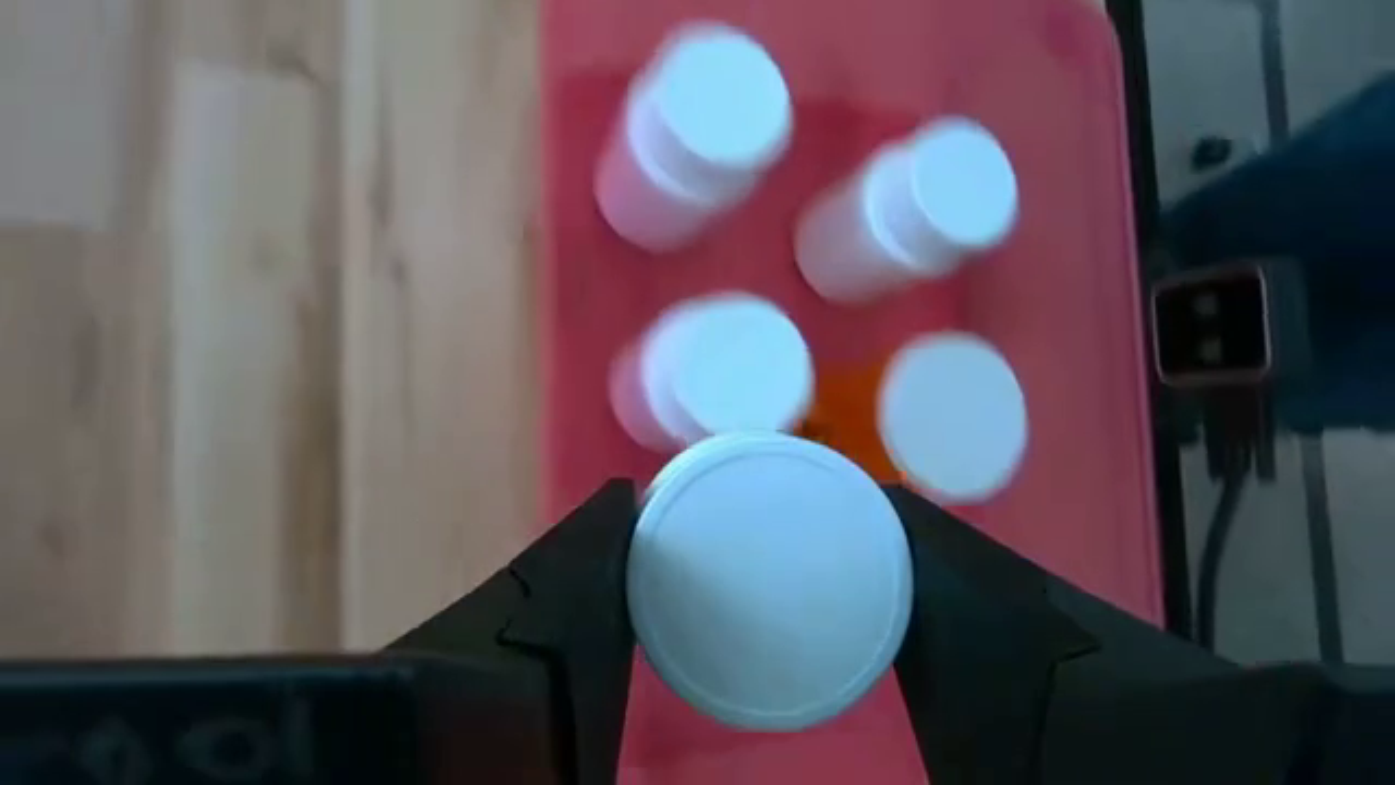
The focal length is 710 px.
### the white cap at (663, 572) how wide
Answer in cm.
3.4 cm.

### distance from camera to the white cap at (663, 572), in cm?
8.5 cm.

